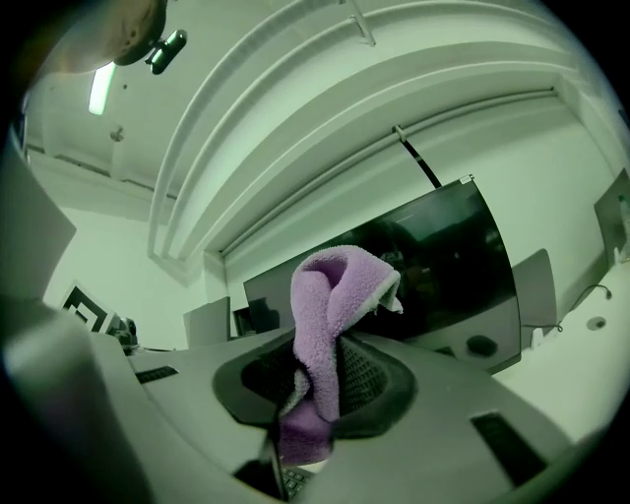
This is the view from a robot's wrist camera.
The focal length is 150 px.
How far is the spot at pixel <268, 194> from where the picture was taken, in centimeters? Format: JSON
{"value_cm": 92.0}
Of the spot at pixel <361, 177> and the spot at pixel <257, 183>, which is a longer way from the camera? Format: JSON
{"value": "spot at pixel <257, 183>"}
What's the camera depth reading for the spot at pixel <307, 346>, in centimeters? Format: JSON
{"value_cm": 9.2}
Give me the depth of the spot at pixel <310, 301>. (Unit: centimeters) Format: JSON
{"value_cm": 10.6}
Between the spot at pixel <257, 183> and the spot at pixel <443, 309>, how far is it, in centimeters? Format: JSON
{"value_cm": 107.2}
